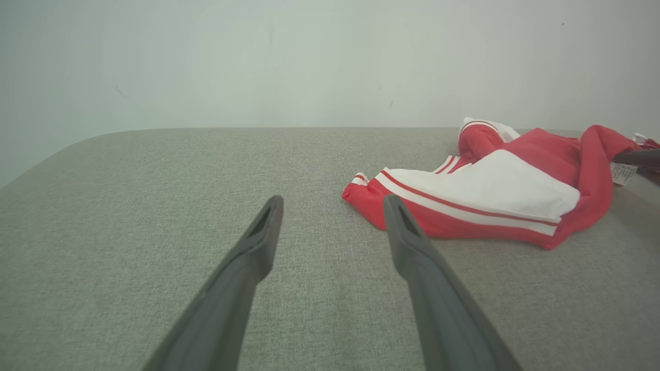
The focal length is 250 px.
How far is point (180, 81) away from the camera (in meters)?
0.51

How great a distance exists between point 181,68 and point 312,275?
53.2cm

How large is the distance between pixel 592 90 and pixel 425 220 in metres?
0.83

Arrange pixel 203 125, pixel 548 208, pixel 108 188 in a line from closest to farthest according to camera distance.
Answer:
pixel 548 208, pixel 108 188, pixel 203 125

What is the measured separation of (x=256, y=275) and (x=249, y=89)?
0.55 meters

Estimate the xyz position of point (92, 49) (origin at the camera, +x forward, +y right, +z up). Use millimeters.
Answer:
(452, -462, 288)

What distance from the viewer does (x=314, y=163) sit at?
305mm

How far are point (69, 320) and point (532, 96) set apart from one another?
0.92 metres

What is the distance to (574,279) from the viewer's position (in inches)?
7.75

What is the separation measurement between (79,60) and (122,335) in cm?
59.5

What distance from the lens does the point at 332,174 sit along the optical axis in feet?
0.94

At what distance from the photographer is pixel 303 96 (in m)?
0.56

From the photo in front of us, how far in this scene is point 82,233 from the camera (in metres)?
0.21

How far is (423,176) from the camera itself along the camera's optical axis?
23.1cm

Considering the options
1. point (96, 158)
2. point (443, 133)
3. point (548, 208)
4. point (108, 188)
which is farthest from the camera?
point (443, 133)

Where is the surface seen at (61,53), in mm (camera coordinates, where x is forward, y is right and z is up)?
(446, -524, 280)

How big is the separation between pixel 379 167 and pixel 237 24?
41.6 cm

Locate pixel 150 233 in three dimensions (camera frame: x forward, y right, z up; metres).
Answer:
(0.209, -0.154, -0.031)

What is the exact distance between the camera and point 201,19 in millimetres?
456

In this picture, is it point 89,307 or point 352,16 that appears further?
point 352,16

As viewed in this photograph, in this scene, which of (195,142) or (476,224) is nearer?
(476,224)

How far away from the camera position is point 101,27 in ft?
1.43

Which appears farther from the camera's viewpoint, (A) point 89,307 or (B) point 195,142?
(B) point 195,142
